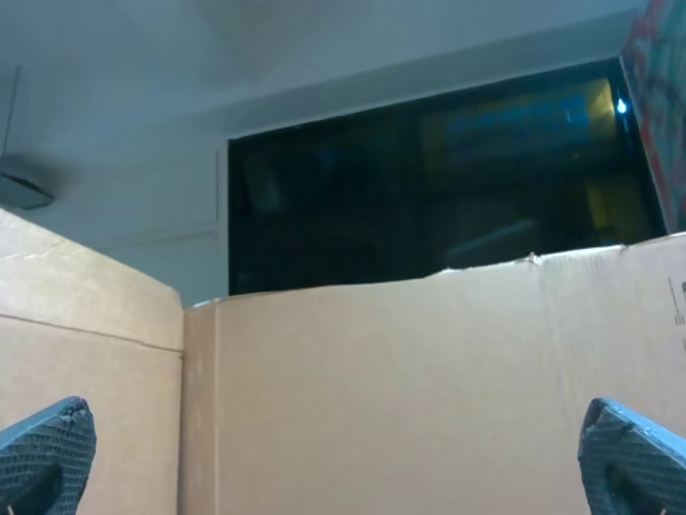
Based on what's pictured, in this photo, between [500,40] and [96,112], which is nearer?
[500,40]

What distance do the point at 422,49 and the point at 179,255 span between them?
2.06m

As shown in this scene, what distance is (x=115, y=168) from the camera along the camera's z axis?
11.606 ft

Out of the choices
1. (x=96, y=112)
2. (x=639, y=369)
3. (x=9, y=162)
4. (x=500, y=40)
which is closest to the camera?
(x=639, y=369)

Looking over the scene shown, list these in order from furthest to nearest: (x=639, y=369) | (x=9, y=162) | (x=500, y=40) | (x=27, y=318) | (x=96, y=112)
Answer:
(x=9, y=162) → (x=96, y=112) → (x=500, y=40) → (x=639, y=369) → (x=27, y=318)

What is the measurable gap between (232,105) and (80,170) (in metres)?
1.50

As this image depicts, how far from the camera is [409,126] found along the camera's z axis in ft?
9.81

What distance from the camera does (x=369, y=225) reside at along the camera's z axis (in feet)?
9.57

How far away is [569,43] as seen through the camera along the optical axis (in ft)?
8.60

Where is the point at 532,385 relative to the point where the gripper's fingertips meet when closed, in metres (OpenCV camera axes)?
(0.326, 0.184, 0.701)

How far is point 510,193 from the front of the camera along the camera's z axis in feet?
8.99

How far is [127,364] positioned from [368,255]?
210.7 cm

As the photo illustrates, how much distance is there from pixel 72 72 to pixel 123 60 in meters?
0.38

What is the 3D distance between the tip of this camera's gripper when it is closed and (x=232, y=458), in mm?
947

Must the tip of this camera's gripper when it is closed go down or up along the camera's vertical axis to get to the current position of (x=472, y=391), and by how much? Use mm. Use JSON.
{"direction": "down", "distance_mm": 202}

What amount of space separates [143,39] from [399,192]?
1728mm

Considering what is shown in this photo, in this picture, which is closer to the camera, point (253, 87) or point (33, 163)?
point (253, 87)

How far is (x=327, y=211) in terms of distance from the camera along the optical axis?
3.01 metres

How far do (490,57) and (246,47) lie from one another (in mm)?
1415

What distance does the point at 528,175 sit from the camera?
2739 millimetres

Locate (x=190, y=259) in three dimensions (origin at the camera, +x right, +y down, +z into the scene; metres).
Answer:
(-1.053, 0.016, 3.178)

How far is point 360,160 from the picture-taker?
302.7cm

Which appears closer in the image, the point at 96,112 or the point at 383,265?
the point at 383,265

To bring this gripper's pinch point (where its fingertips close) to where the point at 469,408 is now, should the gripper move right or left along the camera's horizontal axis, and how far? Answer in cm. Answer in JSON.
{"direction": "right", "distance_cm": 22.5}

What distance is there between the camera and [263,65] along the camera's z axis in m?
2.76

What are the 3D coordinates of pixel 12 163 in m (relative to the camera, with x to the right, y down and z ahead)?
(-2.600, -0.735, 3.538)

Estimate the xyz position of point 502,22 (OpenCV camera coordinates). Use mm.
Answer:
(848, -1252, 2488)
